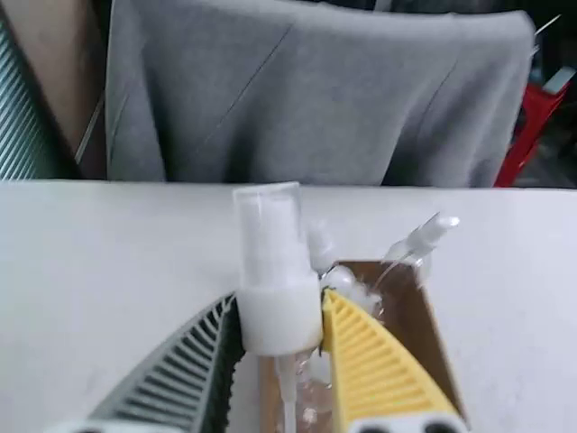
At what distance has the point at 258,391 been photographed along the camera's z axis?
339 mm

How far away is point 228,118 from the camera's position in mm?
481

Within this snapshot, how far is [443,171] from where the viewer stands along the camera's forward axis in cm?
54.1

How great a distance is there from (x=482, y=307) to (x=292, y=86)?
0.305m

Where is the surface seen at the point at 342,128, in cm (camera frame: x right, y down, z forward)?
(6.3, -10.7, 48.8)

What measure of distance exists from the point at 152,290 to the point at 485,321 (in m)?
0.325

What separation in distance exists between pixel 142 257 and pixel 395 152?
0.338 meters

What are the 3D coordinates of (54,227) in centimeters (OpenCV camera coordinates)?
(-24.3, 1.0, 42.3)

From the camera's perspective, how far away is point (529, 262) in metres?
0.456

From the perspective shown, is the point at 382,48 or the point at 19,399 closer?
the point at 19,399

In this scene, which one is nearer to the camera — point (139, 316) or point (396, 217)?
point (139, 316)

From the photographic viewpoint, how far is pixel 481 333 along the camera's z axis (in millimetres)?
395

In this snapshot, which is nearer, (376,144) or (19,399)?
(19,399)

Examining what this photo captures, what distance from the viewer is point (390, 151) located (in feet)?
1.686

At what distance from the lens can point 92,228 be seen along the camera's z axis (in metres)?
0.426

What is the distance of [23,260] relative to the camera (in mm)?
396

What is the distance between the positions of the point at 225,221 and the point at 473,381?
0.941 feet

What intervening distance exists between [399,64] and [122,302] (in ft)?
1.208

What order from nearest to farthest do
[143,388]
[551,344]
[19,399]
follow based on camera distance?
[143,388] < [19,399] < [551,344]

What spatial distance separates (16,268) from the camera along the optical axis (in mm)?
390

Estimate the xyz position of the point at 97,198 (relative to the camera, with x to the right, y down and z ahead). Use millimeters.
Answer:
(-212, -22, 453)

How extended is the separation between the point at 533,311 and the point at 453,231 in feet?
0.375

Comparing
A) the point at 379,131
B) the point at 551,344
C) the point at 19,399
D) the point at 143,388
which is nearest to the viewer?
the point at 143,388
